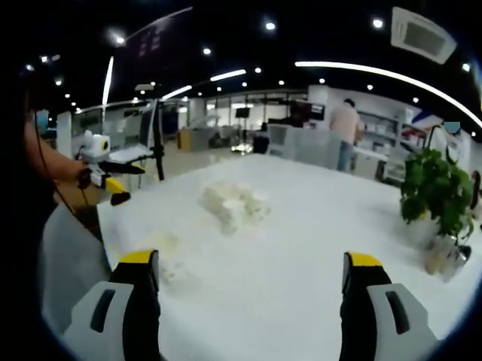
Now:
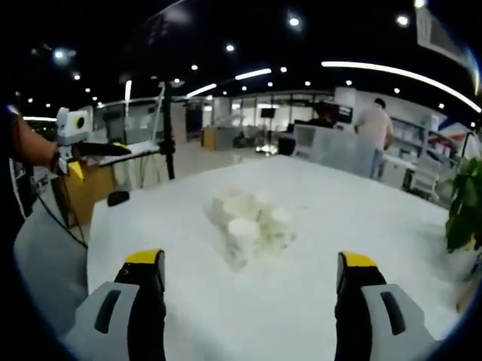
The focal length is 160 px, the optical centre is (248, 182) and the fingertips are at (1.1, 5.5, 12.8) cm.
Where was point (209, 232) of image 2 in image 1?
[202, 224]
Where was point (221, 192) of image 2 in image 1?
[209, 189]
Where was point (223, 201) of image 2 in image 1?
[212, 197]
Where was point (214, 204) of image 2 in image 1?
[204, 200]
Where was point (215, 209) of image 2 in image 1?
[206, 204]
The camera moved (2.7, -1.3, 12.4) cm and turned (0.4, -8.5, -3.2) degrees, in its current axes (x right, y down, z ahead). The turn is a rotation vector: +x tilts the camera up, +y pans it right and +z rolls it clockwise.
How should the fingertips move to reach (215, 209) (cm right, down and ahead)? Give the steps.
Same point in image 1: (206, 204)
Lens distortion: too large to triangulate
Depth by eye ~ 34.8 cm
Right of the camera ~ -7.3 cm
Down from the camera ~ 6.0 cm
From the fingertips = (right, down, depth) - fingertips = (-7.3, 6.0, 34.8) - (1.1, 5.5, 12.8) = (-8.4, 0.5, 22.0) cm
Between the fingers? no
